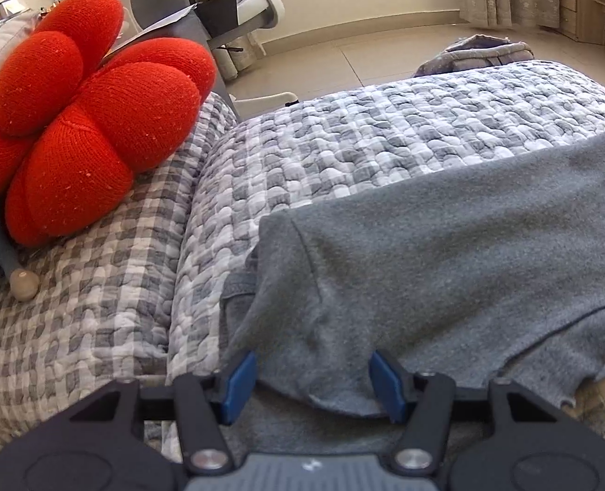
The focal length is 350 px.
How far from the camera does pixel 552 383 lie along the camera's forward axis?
12.5cm

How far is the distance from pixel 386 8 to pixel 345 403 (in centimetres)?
224.1

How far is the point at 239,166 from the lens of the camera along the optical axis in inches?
13.27

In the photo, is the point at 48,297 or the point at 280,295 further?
the point at 48,297

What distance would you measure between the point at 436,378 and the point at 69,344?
30.2 centimetres

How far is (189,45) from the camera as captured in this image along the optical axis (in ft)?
1.276

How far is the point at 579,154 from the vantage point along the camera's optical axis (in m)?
0.197

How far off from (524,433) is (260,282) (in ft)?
0.495

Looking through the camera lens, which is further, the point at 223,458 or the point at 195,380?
the point at 195,380

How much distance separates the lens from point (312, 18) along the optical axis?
1.772m

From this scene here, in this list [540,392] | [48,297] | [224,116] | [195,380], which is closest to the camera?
[195,380]

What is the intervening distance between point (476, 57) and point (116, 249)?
54.5 cm

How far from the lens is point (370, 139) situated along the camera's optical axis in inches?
11.85

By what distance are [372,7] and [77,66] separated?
1.977 meters

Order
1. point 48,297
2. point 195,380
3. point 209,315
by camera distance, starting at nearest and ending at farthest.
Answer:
1. point 195,380
2. point 209,315
3. point 48,297

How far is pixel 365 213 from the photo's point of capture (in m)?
0.211

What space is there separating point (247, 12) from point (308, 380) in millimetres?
963

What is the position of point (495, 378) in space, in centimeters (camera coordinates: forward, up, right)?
(13.8, -6.1, 9.1)

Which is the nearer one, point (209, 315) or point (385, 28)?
point (209, 315)

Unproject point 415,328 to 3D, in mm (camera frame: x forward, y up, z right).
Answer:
(166, -41, 57)

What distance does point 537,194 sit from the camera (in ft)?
0.613

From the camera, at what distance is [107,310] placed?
27.4 cm

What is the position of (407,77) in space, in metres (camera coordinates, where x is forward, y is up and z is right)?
(1.289, 0.712, 0.429)
